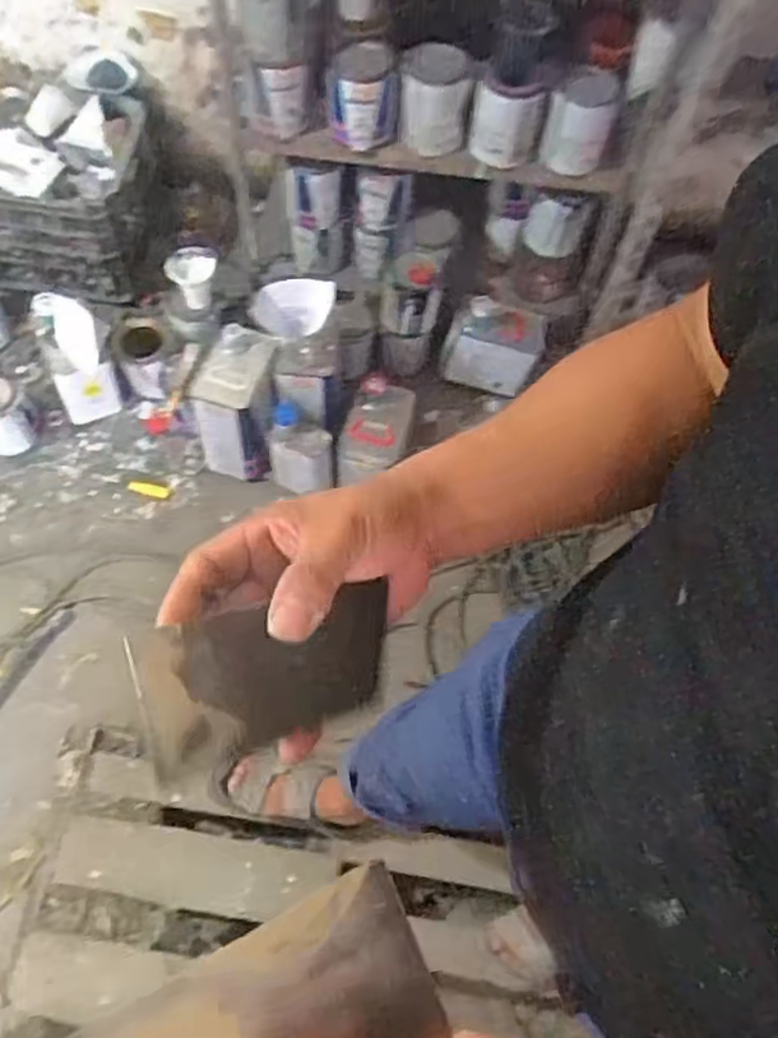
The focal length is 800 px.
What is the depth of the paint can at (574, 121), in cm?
135.8
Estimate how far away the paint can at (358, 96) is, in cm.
131.9
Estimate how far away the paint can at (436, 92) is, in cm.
136.2
